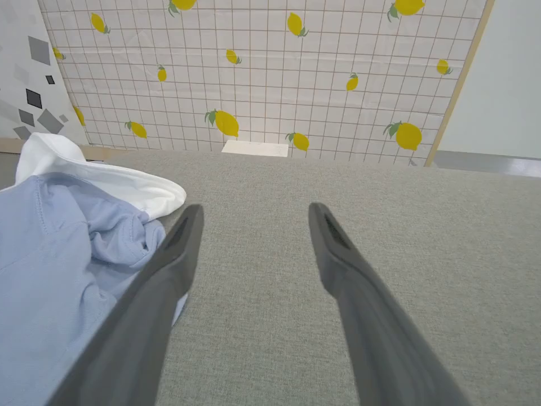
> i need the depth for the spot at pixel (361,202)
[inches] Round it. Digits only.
13
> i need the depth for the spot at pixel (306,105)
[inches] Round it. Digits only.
35
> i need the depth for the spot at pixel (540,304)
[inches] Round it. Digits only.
9
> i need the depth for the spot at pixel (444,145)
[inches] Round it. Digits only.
44
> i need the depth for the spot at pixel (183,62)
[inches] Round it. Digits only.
32
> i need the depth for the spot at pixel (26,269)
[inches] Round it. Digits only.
8
